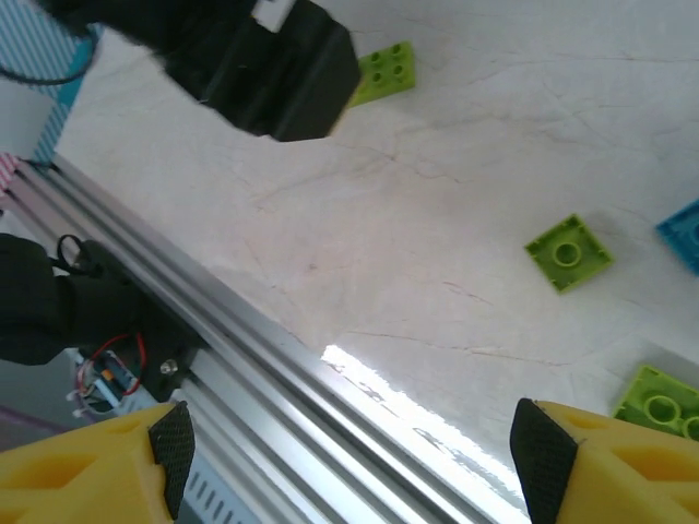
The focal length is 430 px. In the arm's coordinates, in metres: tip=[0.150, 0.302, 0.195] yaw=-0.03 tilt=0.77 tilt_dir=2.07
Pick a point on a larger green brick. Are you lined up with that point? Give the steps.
Larger green brick: at (387, 68)
Spot straight below the gripper: (488, 372)
Error right in the picture ≈ -0.051 m
Error up in the picture ≈ 0.210 m
Picture right, in the arm's axes = (cos(yaw), sin(yaw)) = (cos(-0.03), sin(-0.03)) = (1.000, -0.030)
Picture up, in the arm's axes = (-sin(yaw), cos(yaw)) = (0.030, 1.000)
Move = error right * picture right + error up * picture up = -0.051 * (1.000, -0.030) + 0.210 * (0.030, 1.000) = (-0.045, 0.212) m
New position = tip + move = (0.150, 0.302) + (-0.045, 0.212) = (0.105, 0.514) m
Length of the move = sqrt((-0.045)^2 + 0.212^2) = 0.217 m
Lined up (within 0.02 m)? 0.217 >= 0.02, so no
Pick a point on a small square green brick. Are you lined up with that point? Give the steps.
Small square green brick: at (569, 253)
Spot straight below the gripper: (488, 372)
Error right in the picture ≈ 0.049 m
Error up in the picture ≈ 0.064 m
Picture right, in the arm's axes = (cos(yaw), sin(yaw)) = (cos(-0.03), sin(-0.03)) = (1.000, -0.030)
Picture up, in the arm's axes = (-sin(yaw), cos(yaw)) = (0.030, 1.000)
Move = error right * picture right + error up * picture up = 0.049 * (1.000, -0.030) + 0.064 * (0.030, 1.000) = (0.051, 0.063) m
New position = tip + move = (0.150, 0.302) + (0.051, 0.063) = (0.201, 0.365) m
Length of the move = sqrt(0.051^2 + 0.063^2) = 0.081 m
Lined up (within 0.02 m)? 0.081 >= 0.02, so no
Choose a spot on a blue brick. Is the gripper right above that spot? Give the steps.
Blue brick: at (678, 229)
Spot straight below the gripper: (488, 372)
Error right in the picture ≈ 0.099 m
Error up in the picture ≈ 0.072 m
Picture right, in the arm's axes = (cos(yaw), sin(yaw)) = (cos(-0.03), sin(-0.03)) = (1.000, -0.030)
Picture up, in the arm's axes = (-sin(yaw), cos(yaw)) = (0.030, 1.000)
Move = error right * picture right + error up * picture up = 0.099 * (1.000, -0.030) + 0.072 * (0.030, 1.000) = (0.101, 0.069) m
New position = tip + move = (0.150, 0.302) + (0.101, 0.069) = (0.251, 0.371) m
Length of the move = sqrt(0.101^2 + 0.069^2) = 0.122 m
Lined up (within 0.02 m)? 0.122 >= 0.02, so no
